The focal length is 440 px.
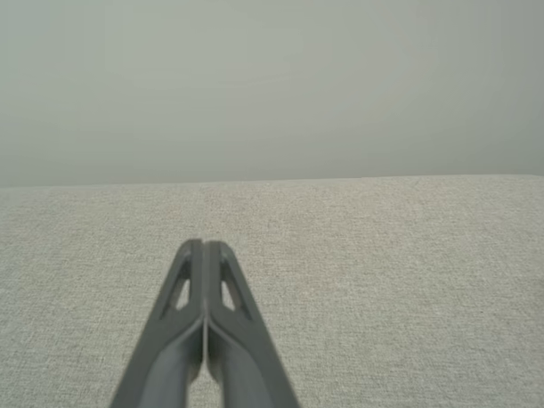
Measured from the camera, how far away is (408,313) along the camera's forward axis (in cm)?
29.8

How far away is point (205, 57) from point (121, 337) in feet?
1.464

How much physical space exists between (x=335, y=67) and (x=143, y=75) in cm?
26.8

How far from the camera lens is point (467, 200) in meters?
0.437

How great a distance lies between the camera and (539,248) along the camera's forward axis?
367 millimetres

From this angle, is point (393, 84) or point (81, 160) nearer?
point (393, 84)

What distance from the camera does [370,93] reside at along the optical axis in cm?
62.7

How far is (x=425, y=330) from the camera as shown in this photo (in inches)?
11.28

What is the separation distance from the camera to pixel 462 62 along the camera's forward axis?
1.988 feet

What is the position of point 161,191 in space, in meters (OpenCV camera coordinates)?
(-0.116, -0.013, 0.449)

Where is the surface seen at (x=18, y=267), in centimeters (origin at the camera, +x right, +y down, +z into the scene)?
(-20.3, 5.1, 32.0)

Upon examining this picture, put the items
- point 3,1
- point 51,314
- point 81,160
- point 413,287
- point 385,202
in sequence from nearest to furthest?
point 51,314
point 413,287
point 385,202
point 3,1
point 81,160

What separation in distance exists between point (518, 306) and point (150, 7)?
0.529 meters

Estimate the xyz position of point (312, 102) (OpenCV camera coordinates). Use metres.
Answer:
(0.055, -0.142, 0.635)

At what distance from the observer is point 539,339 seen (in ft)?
0.935

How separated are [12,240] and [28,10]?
15.58 inches

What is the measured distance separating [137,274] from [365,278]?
16.5 cm

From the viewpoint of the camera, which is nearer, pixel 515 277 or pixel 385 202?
pixel 515 277

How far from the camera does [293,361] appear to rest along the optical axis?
0.258 meters

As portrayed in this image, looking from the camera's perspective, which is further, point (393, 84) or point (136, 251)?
point (393, 84)

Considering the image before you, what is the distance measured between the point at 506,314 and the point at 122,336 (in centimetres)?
24.3

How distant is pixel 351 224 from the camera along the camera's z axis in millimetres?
389

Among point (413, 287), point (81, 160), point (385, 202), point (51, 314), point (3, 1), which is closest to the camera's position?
point (51, 314)
